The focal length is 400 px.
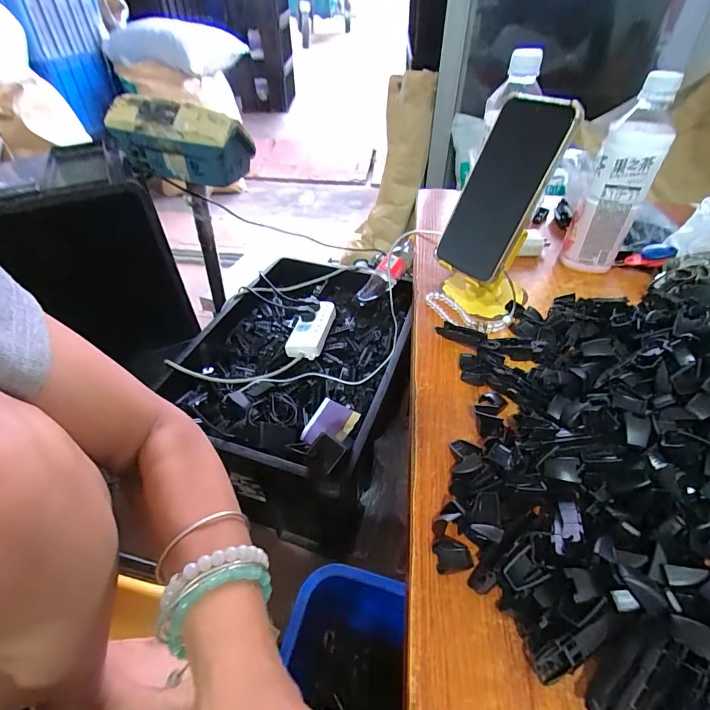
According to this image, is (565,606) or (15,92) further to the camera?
(15,92)

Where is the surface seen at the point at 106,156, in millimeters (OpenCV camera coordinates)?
(-510, -406, 823)

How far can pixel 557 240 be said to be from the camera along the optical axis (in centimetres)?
59.4

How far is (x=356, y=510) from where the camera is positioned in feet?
2.796

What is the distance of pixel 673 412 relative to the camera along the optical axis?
0.274 metres

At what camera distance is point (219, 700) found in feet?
0.545

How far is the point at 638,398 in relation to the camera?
0.290 metres

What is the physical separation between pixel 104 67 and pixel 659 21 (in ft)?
7.537

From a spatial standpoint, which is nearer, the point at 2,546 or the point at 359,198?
the point at 2,546

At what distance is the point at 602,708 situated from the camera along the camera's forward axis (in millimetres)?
196

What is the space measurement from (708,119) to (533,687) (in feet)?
4.293

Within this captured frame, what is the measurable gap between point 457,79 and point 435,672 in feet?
5.846

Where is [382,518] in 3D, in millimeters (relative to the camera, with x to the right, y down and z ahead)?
(56, 338, 831)

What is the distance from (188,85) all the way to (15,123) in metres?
0.877

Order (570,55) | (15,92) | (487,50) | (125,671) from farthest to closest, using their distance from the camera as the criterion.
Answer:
(487,50) → (570,55) → (15,92) → (125,671)

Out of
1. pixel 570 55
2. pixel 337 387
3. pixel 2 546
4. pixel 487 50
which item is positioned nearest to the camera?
pixel 2 546

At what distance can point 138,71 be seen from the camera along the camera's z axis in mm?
1896

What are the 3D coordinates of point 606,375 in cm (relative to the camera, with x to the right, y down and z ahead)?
(20.3, 1.7, 32.4)

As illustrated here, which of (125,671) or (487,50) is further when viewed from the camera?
(487,50)

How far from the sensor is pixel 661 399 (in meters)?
0.282

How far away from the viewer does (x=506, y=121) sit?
389 mm

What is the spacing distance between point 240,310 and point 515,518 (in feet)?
2.719

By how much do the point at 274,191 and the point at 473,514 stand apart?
235.3 centimetres
